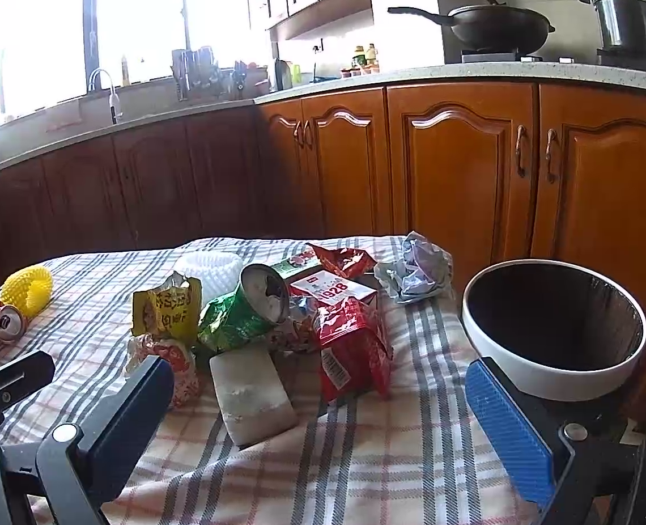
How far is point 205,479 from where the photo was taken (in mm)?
178

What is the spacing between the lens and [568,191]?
1.926 ft

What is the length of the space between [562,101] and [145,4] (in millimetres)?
2439

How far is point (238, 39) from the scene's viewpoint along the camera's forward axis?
6.738 feet

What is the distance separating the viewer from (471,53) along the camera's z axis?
0.835m

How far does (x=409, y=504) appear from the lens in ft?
0.539

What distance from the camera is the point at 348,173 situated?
1.181 m

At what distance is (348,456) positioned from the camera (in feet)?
0.664

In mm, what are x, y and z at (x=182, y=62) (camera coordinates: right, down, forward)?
(-808, -1152, 1652)

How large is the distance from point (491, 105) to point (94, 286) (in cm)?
86.6

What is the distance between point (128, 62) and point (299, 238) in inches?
62.08

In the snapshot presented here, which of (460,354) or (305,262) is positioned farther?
(305,262)

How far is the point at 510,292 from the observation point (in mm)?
373

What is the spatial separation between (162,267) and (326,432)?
0.417 metres

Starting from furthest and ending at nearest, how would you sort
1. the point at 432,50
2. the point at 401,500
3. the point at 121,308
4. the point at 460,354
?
the point at 432,50
the point at 121,308
the point at 460,354
the point at 401,500

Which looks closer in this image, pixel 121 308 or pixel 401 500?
pixel 401 500

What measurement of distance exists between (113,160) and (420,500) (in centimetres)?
164.7

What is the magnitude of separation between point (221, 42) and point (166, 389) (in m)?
2.552

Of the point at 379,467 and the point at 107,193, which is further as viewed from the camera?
the point at 107,193

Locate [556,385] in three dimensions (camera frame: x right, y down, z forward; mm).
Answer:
(177, 94, 209)

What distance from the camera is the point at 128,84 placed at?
5.291 feet

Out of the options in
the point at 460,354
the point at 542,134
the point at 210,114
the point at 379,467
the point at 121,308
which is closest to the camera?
the point at 379,467

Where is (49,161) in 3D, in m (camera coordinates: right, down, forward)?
(-1.214, -0.443, 1.151)
